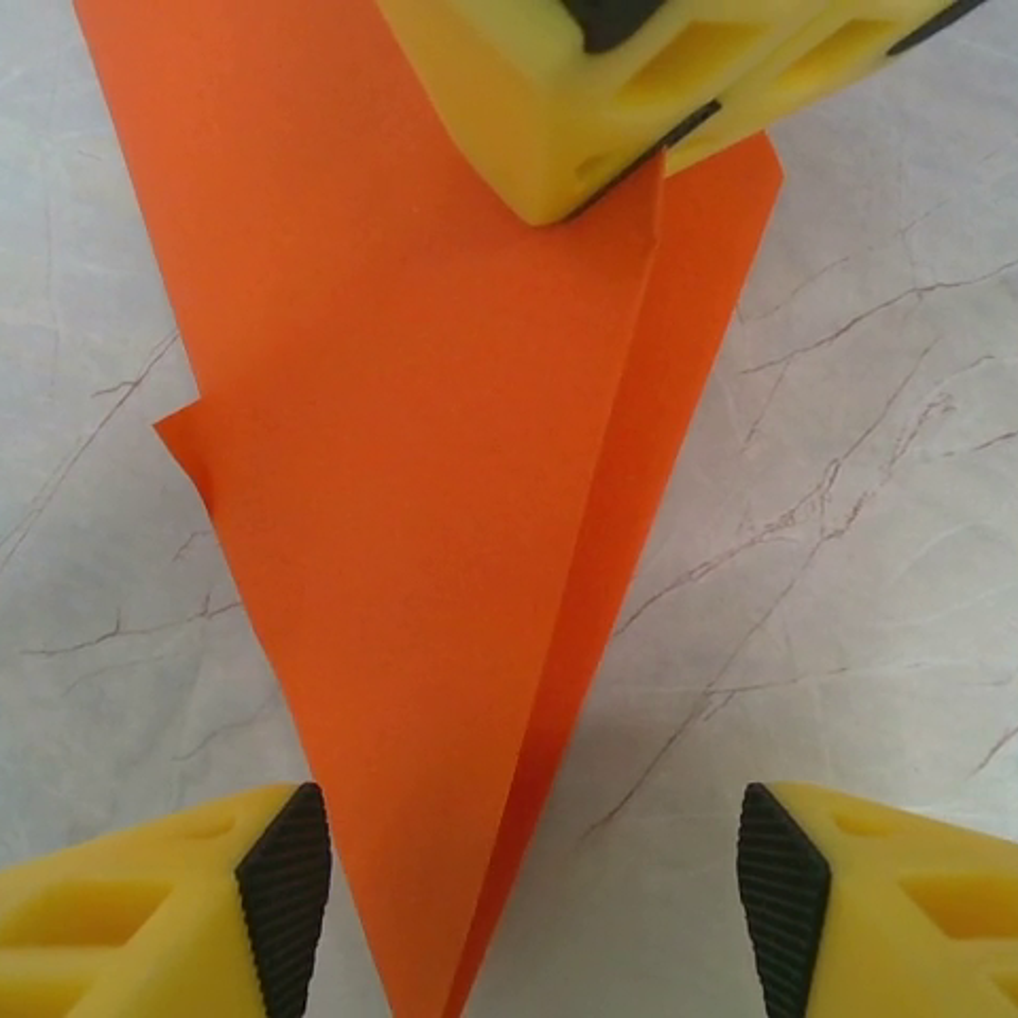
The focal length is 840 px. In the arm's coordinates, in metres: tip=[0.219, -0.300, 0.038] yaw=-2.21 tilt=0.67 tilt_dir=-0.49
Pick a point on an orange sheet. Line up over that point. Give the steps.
Orange sheet: pixel (431, 440)
Where the gripper would land: (546, 803)
Offset right in the image ≈ -0.013 m
Offset up in the image ≈ 0.046 m
Image right, in the arm's axes = (cos(yaw), sin(yaw)) = (cos(-2.21), sin(-2.21)) = (-0.597, -0.803)
Image up, in the arm's axes = (-sin(yaw), cos(yaw)) = (0.803, -0.597)
Move = offset right × image right + offset up × image up = -0.013 × (-0.597, -0.803) + 0.046 × (0.803, -0.597) = (0.045, -0.017) m
Goal = tip + move = (0.219, -0.300) + (0.045, -0.017) = (0.264, -0.317) m
Distance to move = √(0.045² + (-0.017)²) = 0.048 m
Lined up to begin with (within 0.02 m)? 0.048 ≥ 0.02, so no
